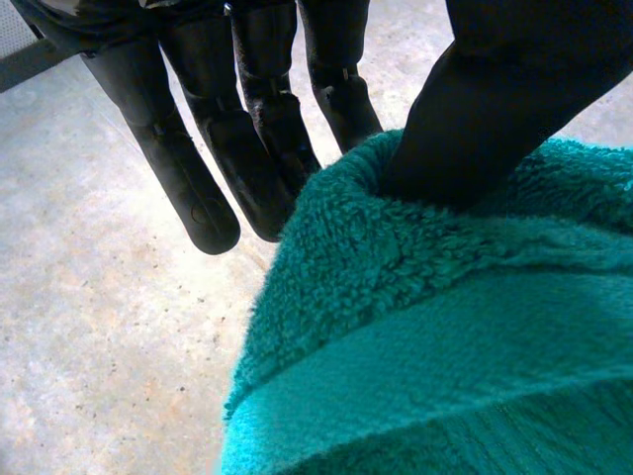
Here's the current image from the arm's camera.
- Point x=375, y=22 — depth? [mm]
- 1222 millimetres
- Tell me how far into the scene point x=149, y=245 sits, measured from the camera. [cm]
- 85.0 centimetres
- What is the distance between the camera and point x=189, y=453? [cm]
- 65.2 centimetres
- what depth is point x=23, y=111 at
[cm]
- 108.3 centimetres
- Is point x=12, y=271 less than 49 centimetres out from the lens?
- No
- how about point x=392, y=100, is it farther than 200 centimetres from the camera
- No
